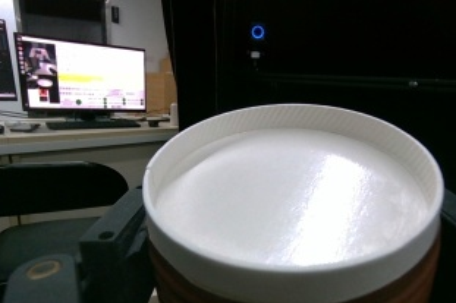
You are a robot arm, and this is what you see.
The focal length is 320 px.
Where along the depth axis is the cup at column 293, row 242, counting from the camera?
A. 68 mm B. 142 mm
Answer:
A
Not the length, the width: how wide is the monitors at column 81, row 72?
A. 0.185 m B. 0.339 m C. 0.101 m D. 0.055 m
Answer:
B
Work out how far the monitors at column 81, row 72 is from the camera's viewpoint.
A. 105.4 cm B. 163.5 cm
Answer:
B
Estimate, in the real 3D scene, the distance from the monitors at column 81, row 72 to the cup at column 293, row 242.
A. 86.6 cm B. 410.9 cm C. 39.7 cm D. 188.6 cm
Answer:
D
